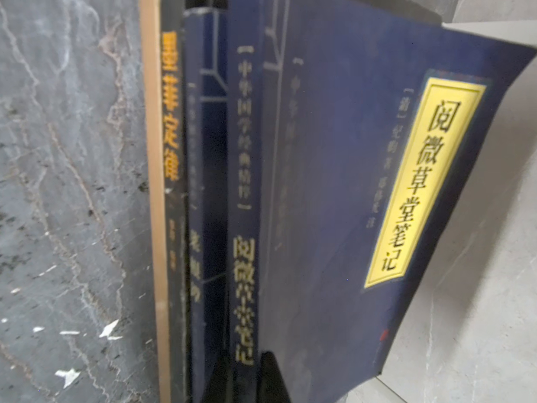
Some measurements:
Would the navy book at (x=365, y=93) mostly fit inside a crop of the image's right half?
yes
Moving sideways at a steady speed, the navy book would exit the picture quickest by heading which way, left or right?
right
